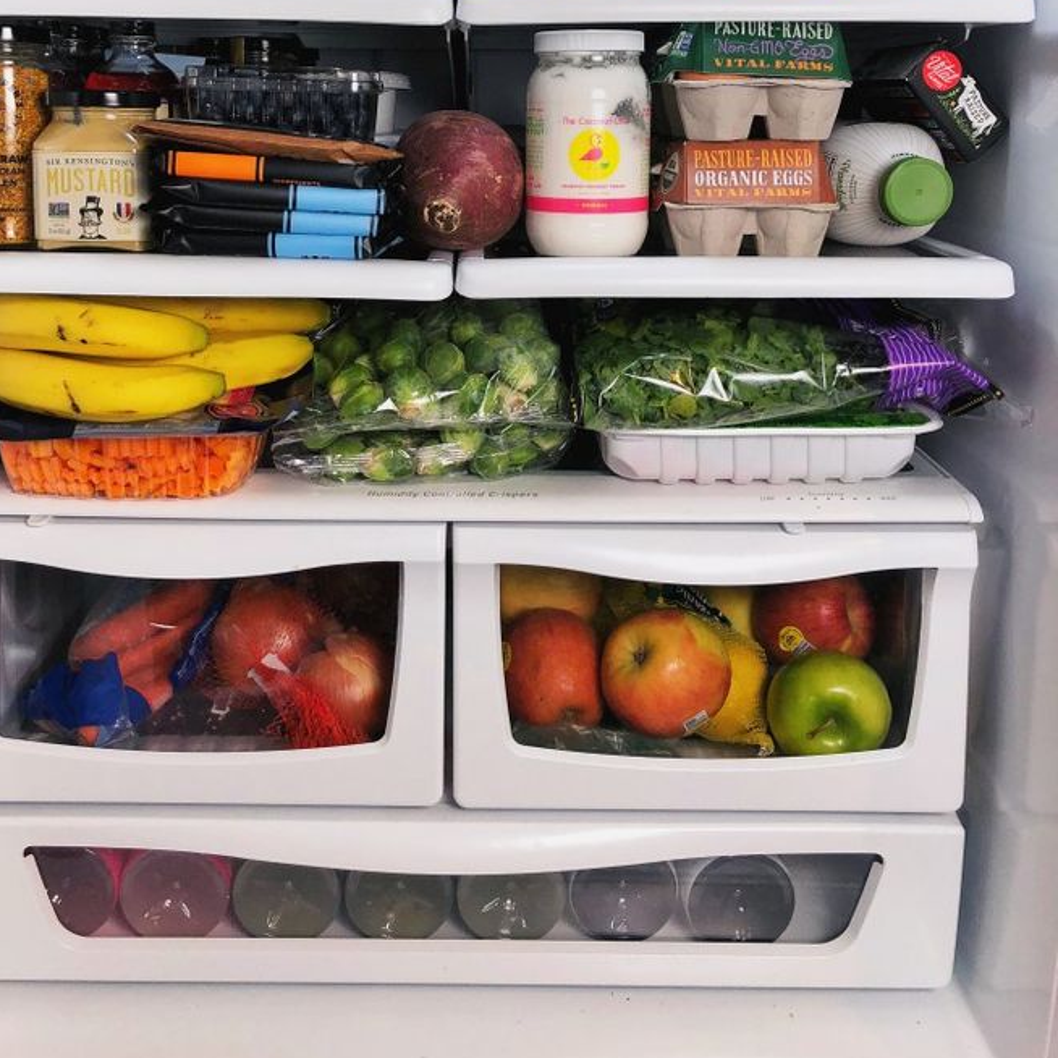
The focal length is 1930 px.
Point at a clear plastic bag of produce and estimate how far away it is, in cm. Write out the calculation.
Location: (762, 366)
Edge pixels: (578, 369), (976, 369)
Span in the image = 976 - 578 = 398 px
Real span ≈ 25.0 cm
Depth = focal length · real span / span in the image = 1930 · 25.0 / 398 = 121.2 cm
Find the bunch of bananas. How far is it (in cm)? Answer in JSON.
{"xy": [131, 353], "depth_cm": 117.4}
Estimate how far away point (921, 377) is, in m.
1.202
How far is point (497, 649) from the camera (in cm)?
119.5
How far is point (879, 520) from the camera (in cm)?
118.8
